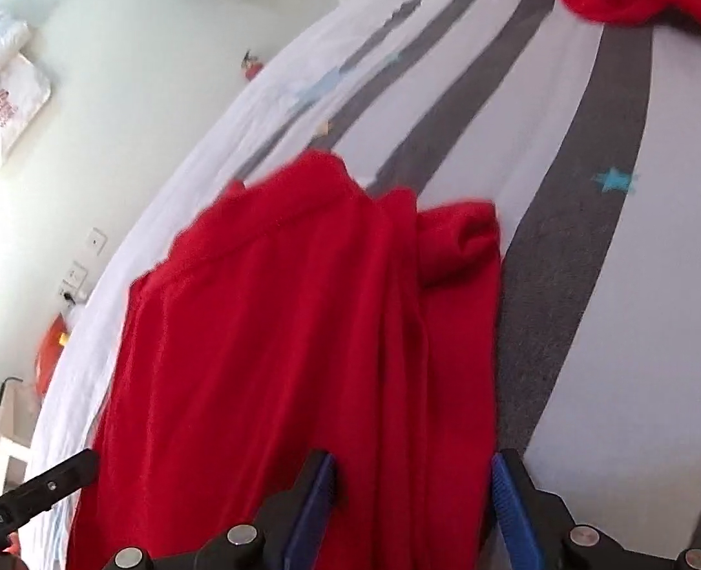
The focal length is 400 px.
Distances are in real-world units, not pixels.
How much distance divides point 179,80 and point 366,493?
7.054ft

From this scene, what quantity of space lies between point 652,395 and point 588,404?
1.9 cm

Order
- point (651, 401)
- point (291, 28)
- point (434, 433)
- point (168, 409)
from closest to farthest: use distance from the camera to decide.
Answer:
point (651, 401)
point (434, 433)
point (168, 409)
point (291, 28)

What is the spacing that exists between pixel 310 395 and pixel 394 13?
1.576 ft

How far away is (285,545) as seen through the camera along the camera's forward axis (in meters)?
0.069

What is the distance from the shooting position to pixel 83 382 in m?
0.343

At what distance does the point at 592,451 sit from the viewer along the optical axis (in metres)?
0.083

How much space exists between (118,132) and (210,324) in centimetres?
185.4

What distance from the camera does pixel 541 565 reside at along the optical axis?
55mm

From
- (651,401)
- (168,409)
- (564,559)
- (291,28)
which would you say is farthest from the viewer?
(291,28)

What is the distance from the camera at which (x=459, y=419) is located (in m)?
0.112

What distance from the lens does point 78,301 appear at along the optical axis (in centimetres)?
144.6

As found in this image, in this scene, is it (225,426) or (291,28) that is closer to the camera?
(225,426)

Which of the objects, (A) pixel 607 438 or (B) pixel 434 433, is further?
(B) pixel 434 433

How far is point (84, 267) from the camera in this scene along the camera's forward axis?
146.3 cm

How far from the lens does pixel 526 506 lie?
0.073 m

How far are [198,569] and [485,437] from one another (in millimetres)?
85

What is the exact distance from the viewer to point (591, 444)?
0.278 feet

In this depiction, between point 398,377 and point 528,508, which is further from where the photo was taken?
point 398,377

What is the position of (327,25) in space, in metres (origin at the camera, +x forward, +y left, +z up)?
(0.576, 0.056, 0.444)

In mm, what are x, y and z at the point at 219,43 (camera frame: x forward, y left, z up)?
(1830, 756, 1348)

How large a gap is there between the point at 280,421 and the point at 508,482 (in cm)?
7.2

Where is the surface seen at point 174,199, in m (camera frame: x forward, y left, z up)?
(0.426, 0.204, 0.104)
